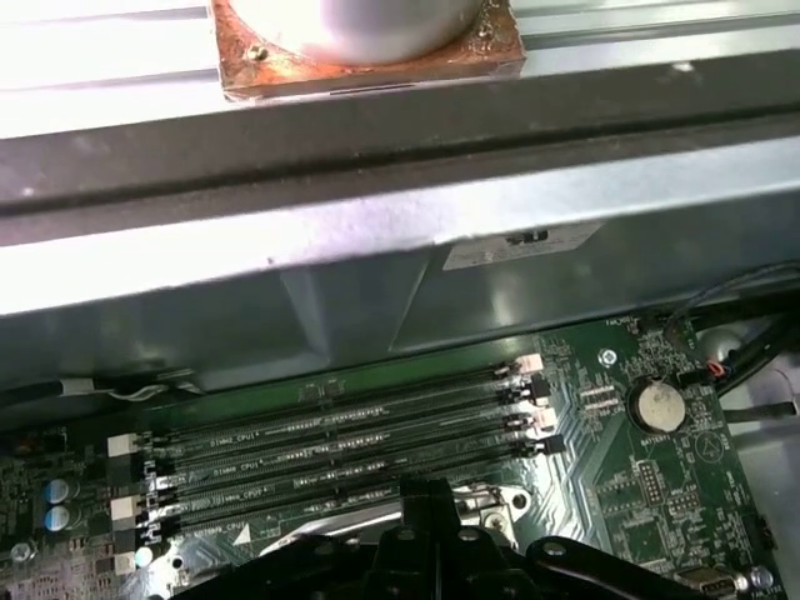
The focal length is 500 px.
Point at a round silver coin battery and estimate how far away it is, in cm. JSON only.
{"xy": [655, 405], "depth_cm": 19.9}
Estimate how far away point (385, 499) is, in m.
0.184
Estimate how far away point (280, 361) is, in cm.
16.6
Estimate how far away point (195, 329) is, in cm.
11.6
